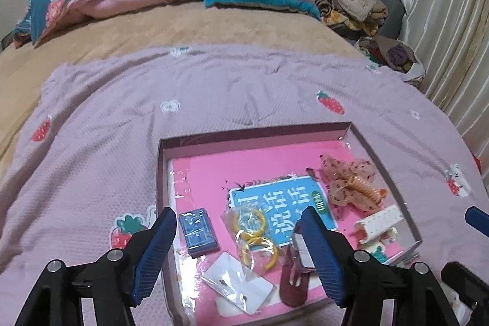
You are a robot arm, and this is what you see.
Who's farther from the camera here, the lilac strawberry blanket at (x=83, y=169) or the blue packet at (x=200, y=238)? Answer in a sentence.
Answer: Between the lilac strawberry blanket at (x=83, y=169) and the blue packet at (x=200, y=238), the greater distance from the camera belongs to the lilac strawberry blanket.
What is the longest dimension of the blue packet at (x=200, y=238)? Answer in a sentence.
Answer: The estimated length of the blue packet at (x=200, y=238) is 4.7 centimetres.
